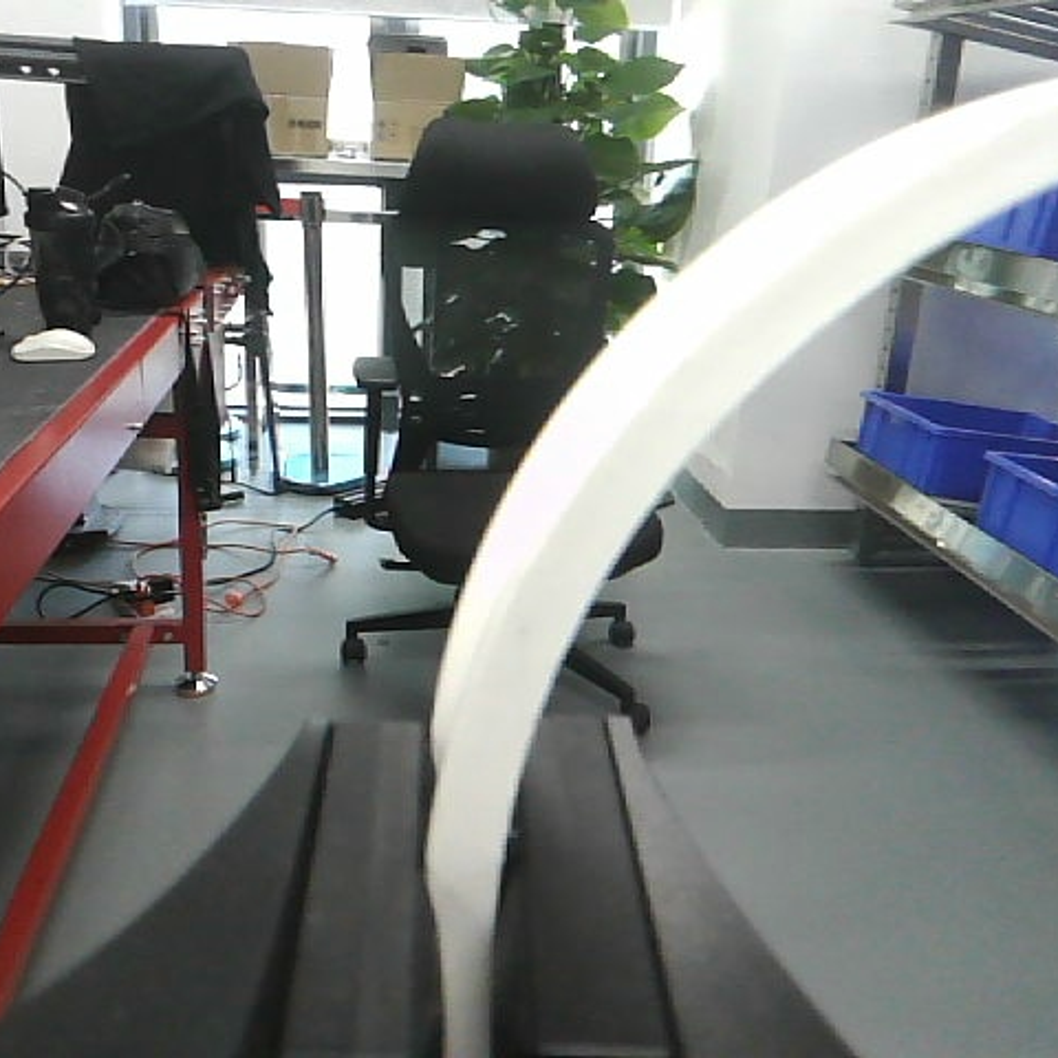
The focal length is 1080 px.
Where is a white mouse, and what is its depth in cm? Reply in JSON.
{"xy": [58, 342], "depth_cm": 147.4}
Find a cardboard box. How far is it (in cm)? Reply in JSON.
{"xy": [292, 71], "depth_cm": 284.2}
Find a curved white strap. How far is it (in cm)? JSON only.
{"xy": [847, 230], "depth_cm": 7.9}
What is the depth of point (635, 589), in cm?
265.0
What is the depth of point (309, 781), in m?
0.092
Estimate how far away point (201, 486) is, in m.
1.955
